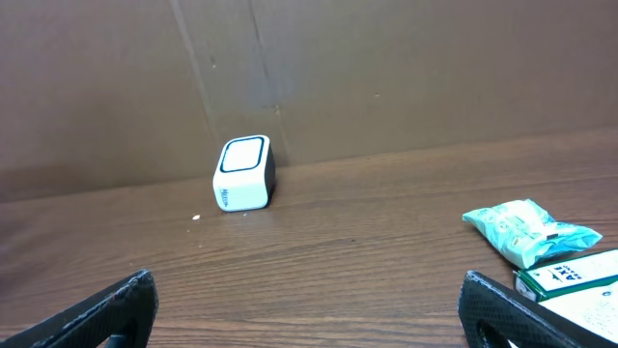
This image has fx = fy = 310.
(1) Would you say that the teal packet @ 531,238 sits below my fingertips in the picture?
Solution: No.
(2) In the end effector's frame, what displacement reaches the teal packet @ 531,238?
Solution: Right: 20.4 centimeters; down: 10.1 centimeters; forward: 16.2 centimeters.
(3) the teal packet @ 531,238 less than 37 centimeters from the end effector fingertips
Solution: Yes.
